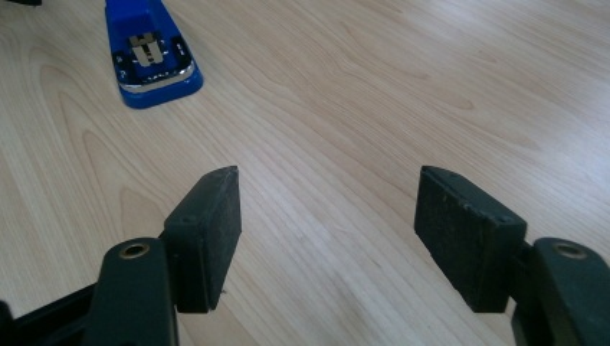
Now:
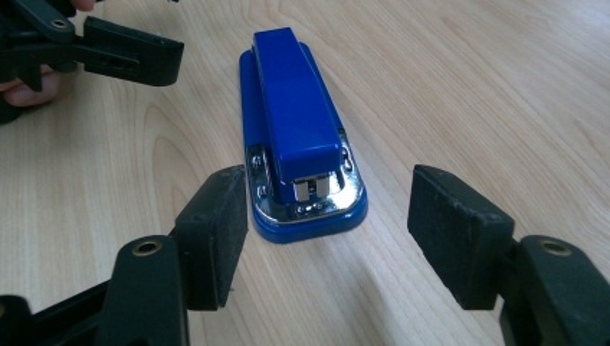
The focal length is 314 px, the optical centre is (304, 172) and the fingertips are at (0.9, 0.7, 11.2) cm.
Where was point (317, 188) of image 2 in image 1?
[151, 52]
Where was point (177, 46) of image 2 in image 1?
out of view
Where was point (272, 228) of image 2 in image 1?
[133, 95]
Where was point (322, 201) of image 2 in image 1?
[164, 70]
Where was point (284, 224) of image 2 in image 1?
[142, 91]
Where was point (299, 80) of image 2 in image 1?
out of view
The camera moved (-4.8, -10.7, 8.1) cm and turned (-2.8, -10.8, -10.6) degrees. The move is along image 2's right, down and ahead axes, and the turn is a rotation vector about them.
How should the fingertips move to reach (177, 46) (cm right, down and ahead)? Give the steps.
In image 1: out of view, so can't triangulate
Estimated depth: about 14.2 cm
Right of the camera = (x - centre x) * depth / focal length = (177 - 304) * 14.2 / 314 = -5.7 cm
Down from the camera = (y - centre y) * depth / focal length = (46 - 172) * 14.2 / 314 = -5.7 cm
From the fingertips = (right, down, depth) - fingertips = (-5.7, -5.7, 14.2) - (0.9, 0.7, 11.2) = (-6.6, -6.4, 3.0) cm
If I closed now, would that point be between the fingertips? no
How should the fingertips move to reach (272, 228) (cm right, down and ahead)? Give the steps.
In image 1: (133, 95)
Lens distortion: small
Without the rotation = (133, 95) rotated by (2.8, 10.8, 10.6) degrees = (218, 62)
Disparity in y = 62 - 228 = -166 px
Pixels from centre = 62 - 172 = -110 px
Depth = (focal length * move down - pixels from centre * move ahead) / disparity = (314 * (-10.7) - (-110) * 8.1) / (-166) = (-3359.8 - (-891)) / (-166) = -2468.8 / (-166) = 14.9 cm
Right of the camera = (x - centre x) * depth / focal length = (272 - 304) * 14.9 / 314 = -1.5 cm
Down from the camera = (y - centre y) * depth / focal length = (228 - 172) * 14.9 / 314 = 2.7 cm
From the fingertips = (right, down, depth) - fingertips = (-1.5, 2.7, 14.9) - (0.9, 0.7, 11.2) = (-2.4, 2.0, 3.7) cm
If I closed now, would that point be between the fingertips? no
